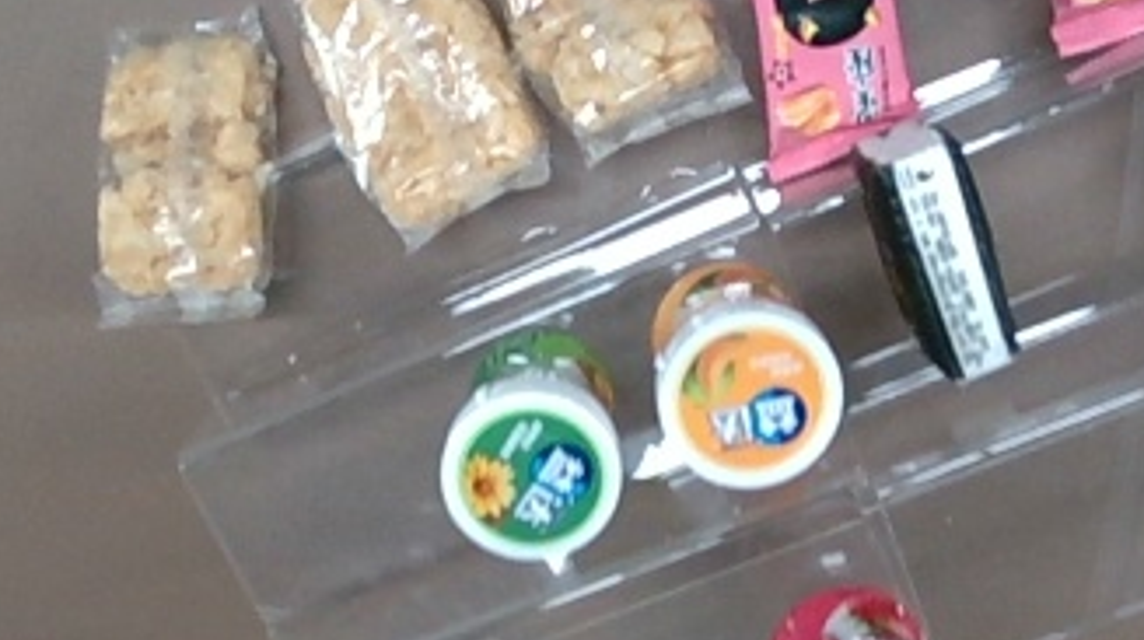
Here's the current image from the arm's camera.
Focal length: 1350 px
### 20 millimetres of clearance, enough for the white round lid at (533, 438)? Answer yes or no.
no

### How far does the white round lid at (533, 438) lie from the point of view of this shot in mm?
about 402 millimetres

